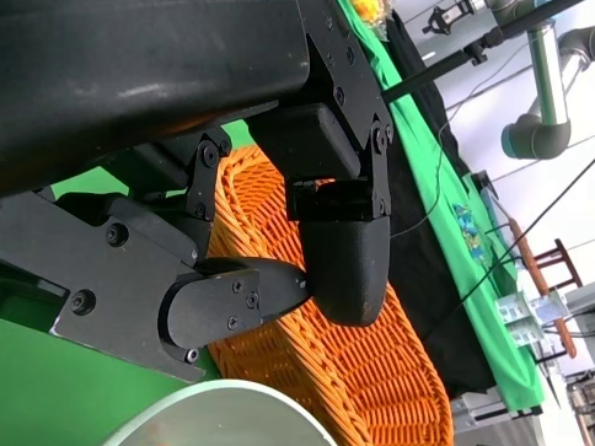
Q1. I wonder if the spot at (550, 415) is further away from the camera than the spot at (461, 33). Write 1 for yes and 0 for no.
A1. 0

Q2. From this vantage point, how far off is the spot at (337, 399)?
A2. 27.8 cm

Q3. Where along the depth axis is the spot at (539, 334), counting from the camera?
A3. 97.9 cm

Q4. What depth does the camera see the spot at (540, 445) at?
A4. 107.5 cm

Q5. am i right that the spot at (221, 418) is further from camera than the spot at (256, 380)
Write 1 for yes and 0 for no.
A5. 0

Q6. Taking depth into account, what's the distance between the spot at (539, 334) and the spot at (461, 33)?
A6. 100.0 cm

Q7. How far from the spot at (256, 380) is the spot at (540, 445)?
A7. 103.8 cm

